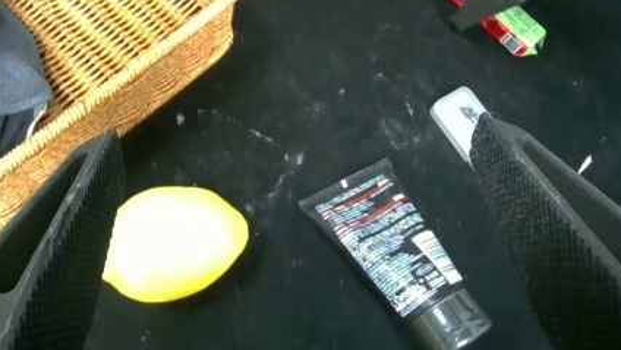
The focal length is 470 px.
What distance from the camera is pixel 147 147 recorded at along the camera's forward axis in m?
0.320

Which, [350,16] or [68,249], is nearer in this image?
[68,249]

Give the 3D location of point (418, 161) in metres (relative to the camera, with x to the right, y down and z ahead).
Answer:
(0.080, -0.010, 0.368)

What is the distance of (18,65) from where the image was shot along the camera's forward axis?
0.270 meters

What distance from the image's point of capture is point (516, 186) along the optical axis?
0.106 m

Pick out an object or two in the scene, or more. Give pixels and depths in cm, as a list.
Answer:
- tube (400, 257): 30.6 cm
- lemon (176, 242): 25.4 cm

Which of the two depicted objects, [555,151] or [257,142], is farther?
[555,151]

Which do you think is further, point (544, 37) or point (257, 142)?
point (544, 37)

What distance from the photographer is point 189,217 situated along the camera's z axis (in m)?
0.261

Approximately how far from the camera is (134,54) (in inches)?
13.09

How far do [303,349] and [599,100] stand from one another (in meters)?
0.330

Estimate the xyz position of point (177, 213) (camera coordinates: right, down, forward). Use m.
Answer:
(-0.075, 0.021, 0.260)

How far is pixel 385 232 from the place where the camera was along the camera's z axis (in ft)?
1.044

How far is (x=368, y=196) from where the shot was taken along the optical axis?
1.103 feet

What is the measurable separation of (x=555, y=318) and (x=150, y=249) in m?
0.203

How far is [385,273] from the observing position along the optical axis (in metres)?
0.303

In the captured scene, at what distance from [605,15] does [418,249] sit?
1.067ft

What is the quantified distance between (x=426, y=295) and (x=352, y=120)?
13.9 cm
